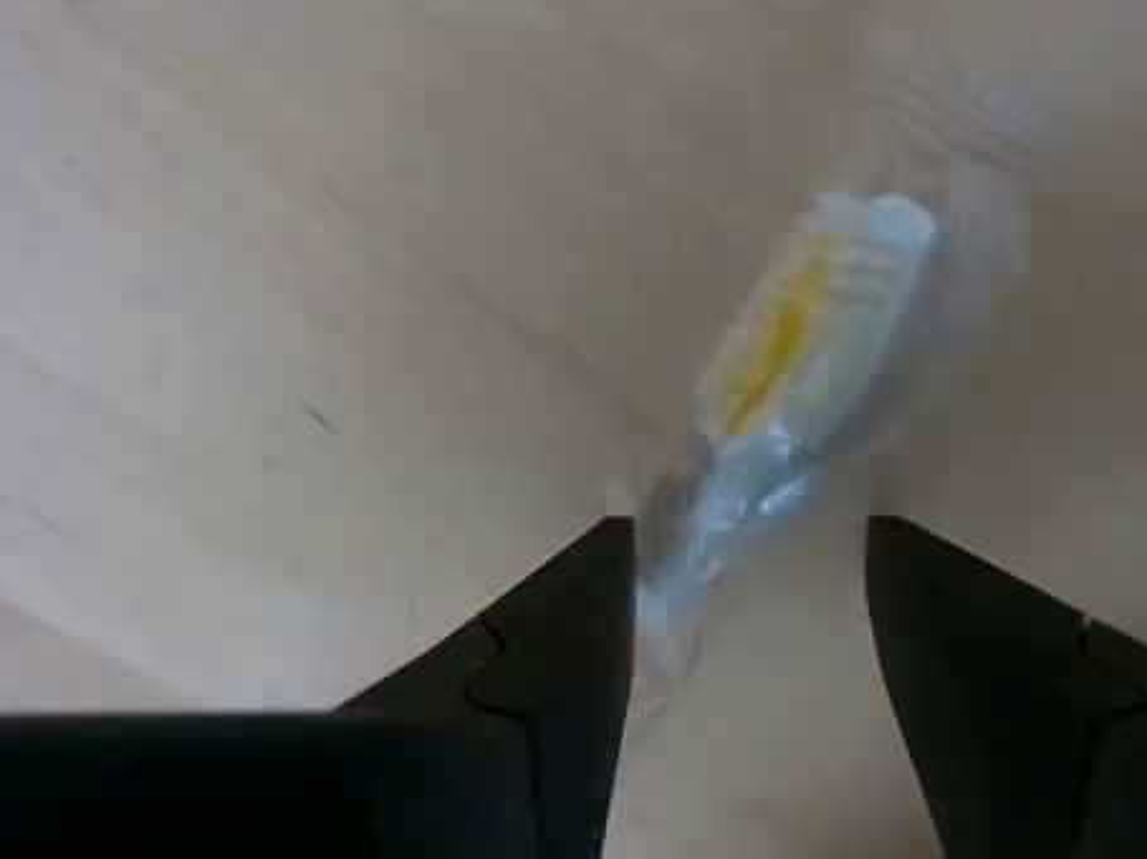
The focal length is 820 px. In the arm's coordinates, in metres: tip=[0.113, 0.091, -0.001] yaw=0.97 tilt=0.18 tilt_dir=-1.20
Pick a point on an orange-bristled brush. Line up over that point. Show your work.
Orange-bristled brush: at (792, 382)
Spot straight below the gripper: (748, 519)
Gap right in the image ≈ 0.005 m
Gap up in the image ≈ 0.021 m
Image right, in the arm's axes = (cos(yaw), sin(yaw)) = (cos(0.97), sin(0.97)) = (0.565, 0.825)
Image up, in the arm's axes = (-sin(yaw), cos(yaw)) = (-0.825, 0.565)
Move = gap right × image right + gap up × image up = 0.005 × (0.565, 0.825) + 0.021 × (-0.825, 0.565) = (-0.015, 0.016) m
Goal = tip + move = (0.113, 0.091) + (-0.015, 0.016) = (0.098, 0.107) m
Length of the move = √((-0.015)² + 0.016²) = 0.022 m
Lined up before the move (within 0.02 m)? 0.022 ≥ 0.02, so no
